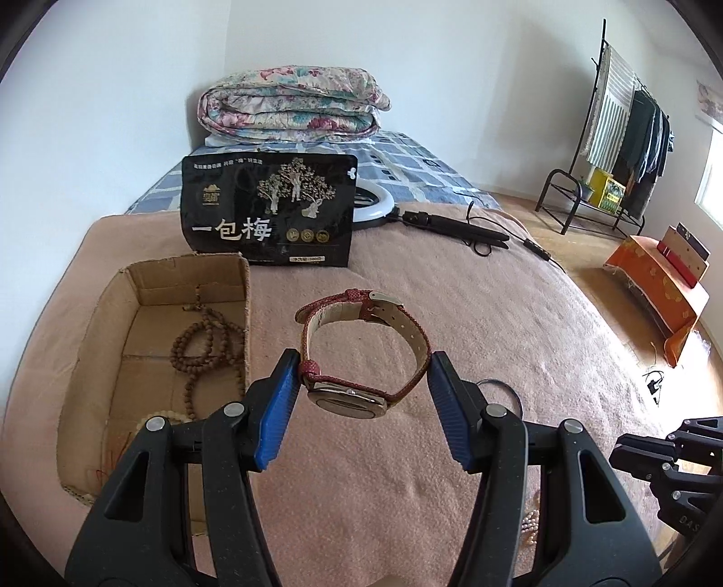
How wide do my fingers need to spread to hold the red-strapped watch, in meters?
0.056 m
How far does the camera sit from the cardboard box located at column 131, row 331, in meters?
0.238 m
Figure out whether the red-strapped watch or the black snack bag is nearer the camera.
the red-strapped watch
